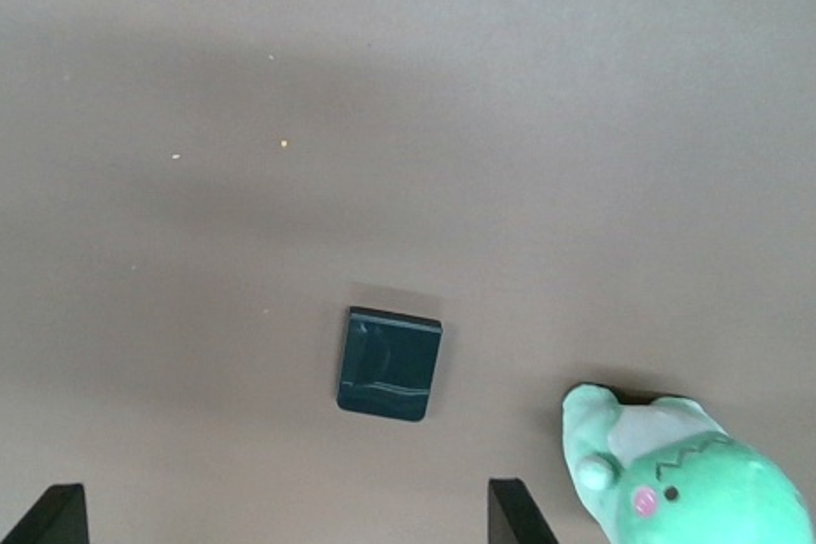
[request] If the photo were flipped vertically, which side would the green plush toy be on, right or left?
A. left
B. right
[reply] B
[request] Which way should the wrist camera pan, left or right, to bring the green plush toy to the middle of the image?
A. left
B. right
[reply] B
